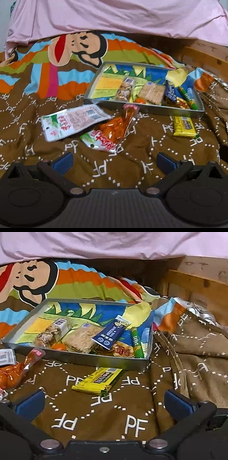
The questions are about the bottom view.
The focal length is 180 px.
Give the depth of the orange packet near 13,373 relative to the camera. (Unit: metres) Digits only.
0.302

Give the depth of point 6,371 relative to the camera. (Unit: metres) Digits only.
0.300

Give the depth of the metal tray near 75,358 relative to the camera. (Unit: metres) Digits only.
0.373

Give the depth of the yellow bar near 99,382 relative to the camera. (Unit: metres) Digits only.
0.296

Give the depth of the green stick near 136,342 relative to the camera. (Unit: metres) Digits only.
0.410

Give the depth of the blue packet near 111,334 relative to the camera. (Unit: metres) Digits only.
0.429

